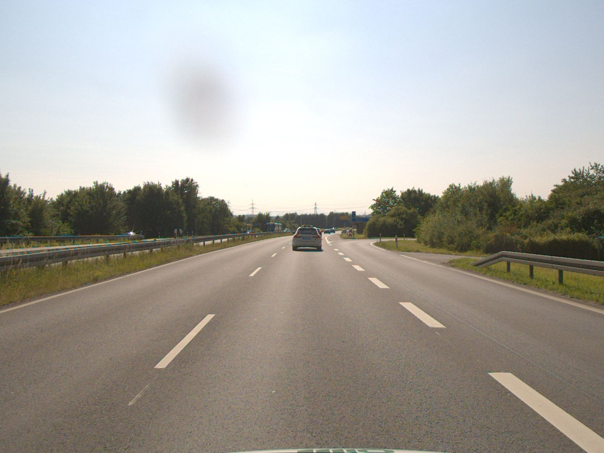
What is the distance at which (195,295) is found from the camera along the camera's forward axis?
13379mm

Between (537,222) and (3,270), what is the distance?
44.6m

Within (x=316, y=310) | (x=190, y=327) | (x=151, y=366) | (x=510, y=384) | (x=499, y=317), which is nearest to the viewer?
(x=510, y=384)

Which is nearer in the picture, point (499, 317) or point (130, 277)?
point (499, 317)

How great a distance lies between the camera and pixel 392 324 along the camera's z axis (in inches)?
382

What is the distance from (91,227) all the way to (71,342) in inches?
2755

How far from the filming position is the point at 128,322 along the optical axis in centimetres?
971

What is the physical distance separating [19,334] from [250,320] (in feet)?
11.1

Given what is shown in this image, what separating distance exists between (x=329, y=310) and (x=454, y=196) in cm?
5720

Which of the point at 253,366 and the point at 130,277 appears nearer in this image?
the point at 253,366

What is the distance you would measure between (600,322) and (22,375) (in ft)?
28.5

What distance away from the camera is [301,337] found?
8.49 metres

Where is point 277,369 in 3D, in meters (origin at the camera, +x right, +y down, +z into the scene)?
(-0.26, 1.46, 6.56)

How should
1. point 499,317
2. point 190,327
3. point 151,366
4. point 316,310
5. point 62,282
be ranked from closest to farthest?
point 151,366 < point 190,327 < point 499,317 < point 316,310 < point 62,282

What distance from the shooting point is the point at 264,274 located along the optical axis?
19.2m

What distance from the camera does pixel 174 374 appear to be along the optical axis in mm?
6351

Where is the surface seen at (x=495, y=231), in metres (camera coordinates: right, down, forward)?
(15.02, 0.34, 47.05)

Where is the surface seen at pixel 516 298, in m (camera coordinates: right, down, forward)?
(4.75, 1.51, 13.42)

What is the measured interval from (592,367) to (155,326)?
19.6 ft

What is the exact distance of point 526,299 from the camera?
519 inches

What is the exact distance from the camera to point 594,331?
9303mm

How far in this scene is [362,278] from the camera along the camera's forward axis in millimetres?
18189

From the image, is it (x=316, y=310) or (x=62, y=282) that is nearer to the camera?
(x=316, y=310)
